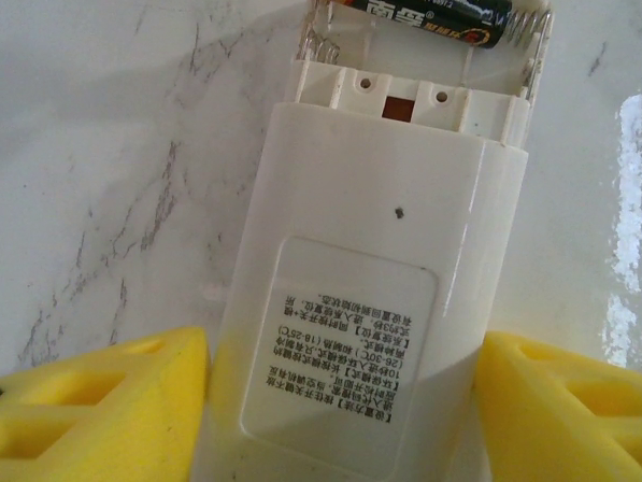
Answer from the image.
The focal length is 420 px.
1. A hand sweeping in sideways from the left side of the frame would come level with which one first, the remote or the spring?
the remote
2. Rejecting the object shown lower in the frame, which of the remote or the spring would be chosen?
the spring
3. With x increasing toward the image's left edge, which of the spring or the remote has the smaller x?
the spring
